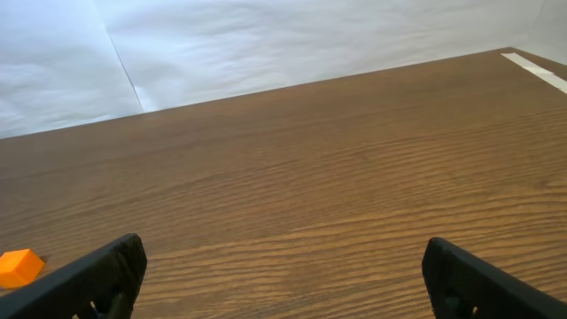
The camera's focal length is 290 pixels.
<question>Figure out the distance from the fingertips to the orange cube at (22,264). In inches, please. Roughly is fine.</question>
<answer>Around 13 inches, I'd say.</answer>
